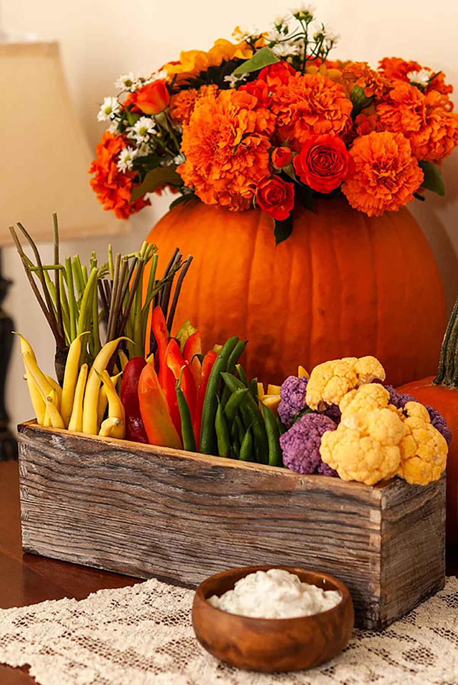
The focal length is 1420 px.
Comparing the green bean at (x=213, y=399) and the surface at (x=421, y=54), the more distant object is the surface at (x=421, y=54).
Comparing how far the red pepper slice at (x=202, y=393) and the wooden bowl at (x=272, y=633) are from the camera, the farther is the red pepper slice.
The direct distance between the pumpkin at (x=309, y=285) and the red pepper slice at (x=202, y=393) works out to 20.3 centimetres.
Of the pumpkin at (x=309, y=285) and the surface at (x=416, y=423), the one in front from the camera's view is the surface at (x=416, y=423).
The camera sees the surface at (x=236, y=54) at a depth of 130.0 centimetres.
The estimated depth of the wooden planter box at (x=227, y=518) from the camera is 107.7 centimetres.
